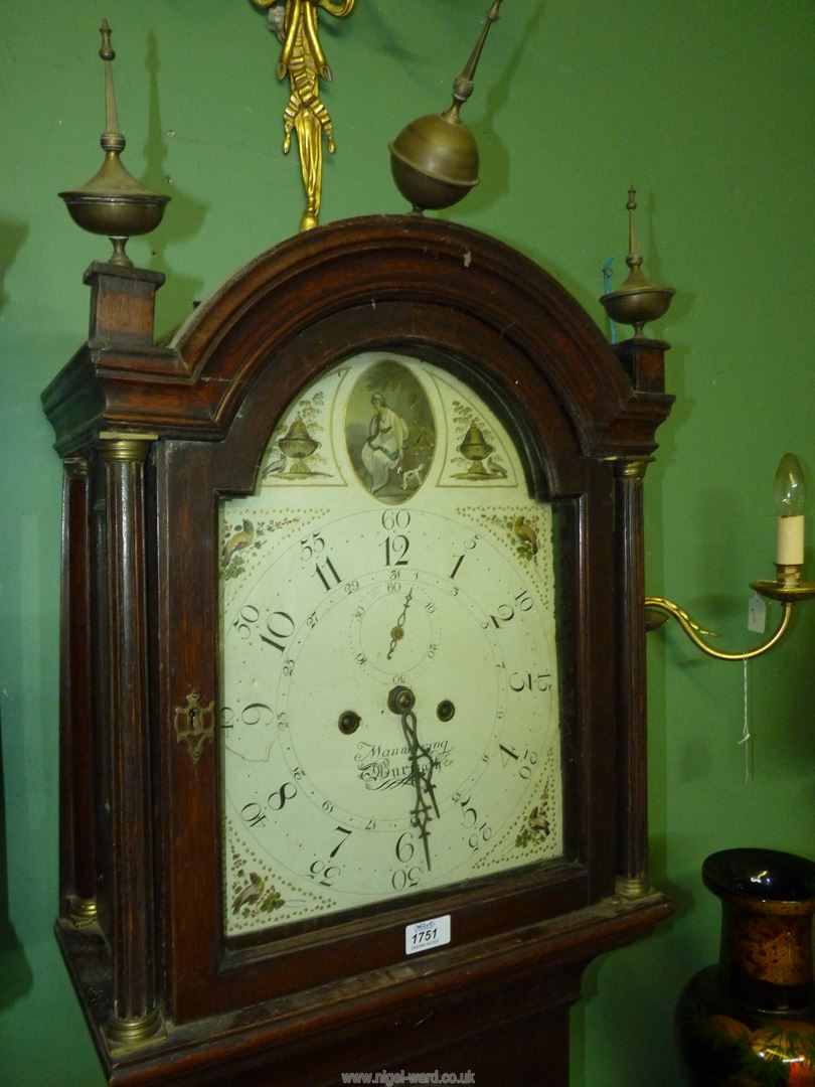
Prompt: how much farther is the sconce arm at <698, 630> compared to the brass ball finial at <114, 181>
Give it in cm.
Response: around 46.2 centimetres

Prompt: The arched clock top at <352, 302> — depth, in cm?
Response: around 113.5 centimetres

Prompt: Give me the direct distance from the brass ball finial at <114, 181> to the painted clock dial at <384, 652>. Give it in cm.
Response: around 42.1 centimetres

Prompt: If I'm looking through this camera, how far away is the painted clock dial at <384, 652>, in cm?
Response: around 117.7 centimetres

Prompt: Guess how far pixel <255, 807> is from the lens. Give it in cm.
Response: around 112.2 centimetres

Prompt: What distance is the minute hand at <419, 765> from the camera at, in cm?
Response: around 119.3 centimetres

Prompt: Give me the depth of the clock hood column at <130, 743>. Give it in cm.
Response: around 107.0 centimetres

